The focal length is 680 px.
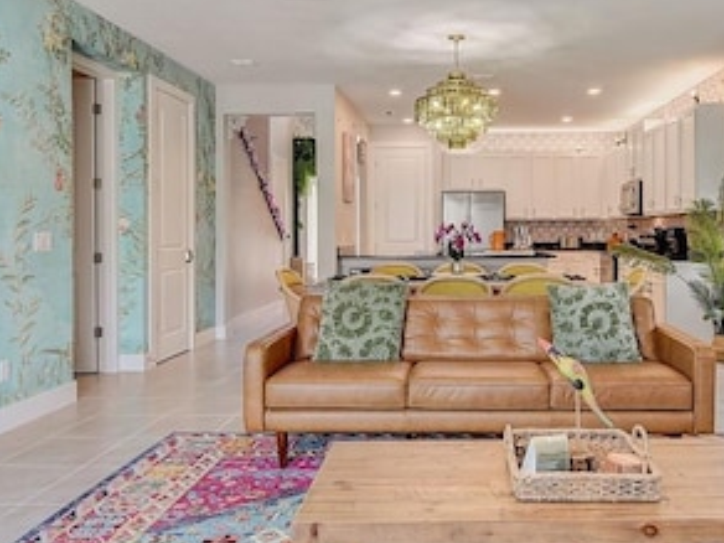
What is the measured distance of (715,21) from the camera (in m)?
4.72

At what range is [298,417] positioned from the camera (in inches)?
135

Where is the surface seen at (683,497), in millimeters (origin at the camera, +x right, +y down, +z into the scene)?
(959, 666, 1951)

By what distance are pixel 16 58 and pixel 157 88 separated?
191 centimetres

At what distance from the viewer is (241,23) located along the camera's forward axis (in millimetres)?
5307

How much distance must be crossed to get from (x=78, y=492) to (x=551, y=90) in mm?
6031

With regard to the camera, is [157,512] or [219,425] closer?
[157,512]

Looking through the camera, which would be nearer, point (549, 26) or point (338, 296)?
point (338, 296)

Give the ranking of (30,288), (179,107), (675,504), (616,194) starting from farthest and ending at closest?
(616,194) > (179,107) > (30,288) > (675,504)

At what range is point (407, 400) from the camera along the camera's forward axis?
3.37 m

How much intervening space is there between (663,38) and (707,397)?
11.1ft

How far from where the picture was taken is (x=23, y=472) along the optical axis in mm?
3621

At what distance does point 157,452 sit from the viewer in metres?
3.80

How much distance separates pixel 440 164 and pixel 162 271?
5131mm

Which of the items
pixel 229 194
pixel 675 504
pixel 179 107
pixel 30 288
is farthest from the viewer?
pixel 229 194

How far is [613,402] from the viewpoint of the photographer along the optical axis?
3173 millimetres

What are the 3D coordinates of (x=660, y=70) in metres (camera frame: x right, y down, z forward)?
(2.97, -1.99, 6.29)

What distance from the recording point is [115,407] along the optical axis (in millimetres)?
4836

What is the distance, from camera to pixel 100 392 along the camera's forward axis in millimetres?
5306

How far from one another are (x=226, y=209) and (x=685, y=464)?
6289 millimetres

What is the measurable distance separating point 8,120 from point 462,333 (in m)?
2.95

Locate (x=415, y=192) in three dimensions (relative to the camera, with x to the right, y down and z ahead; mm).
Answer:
(864, -1214, 10206)

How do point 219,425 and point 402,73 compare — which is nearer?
point 219,425
